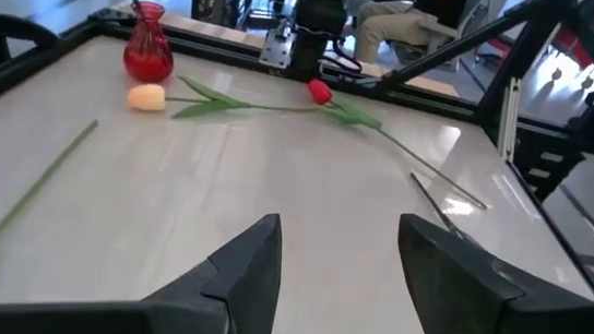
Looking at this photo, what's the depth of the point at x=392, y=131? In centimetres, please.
59.2 centimetres.
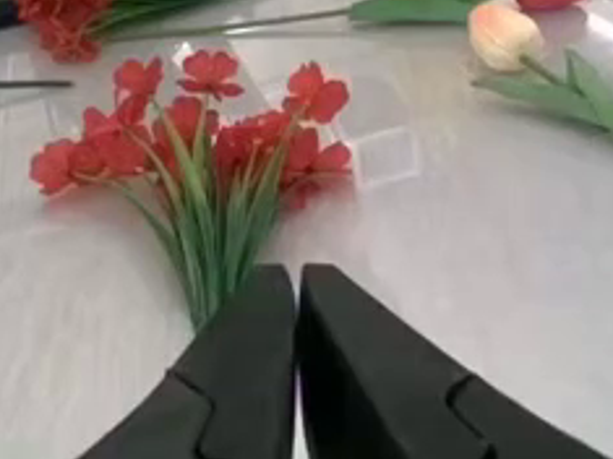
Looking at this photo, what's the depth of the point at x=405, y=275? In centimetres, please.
35.0 centimetres.
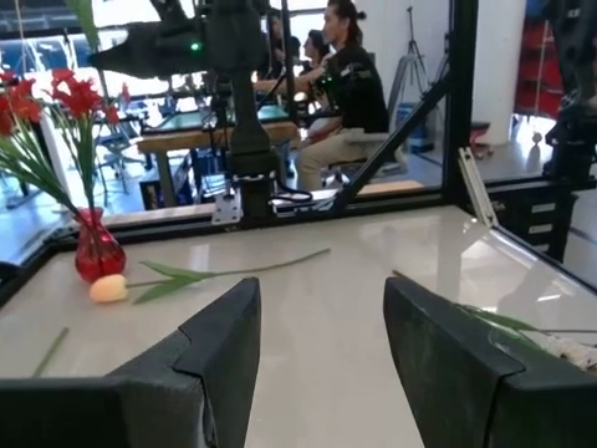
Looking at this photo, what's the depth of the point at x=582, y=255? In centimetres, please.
240.9 centimetres.
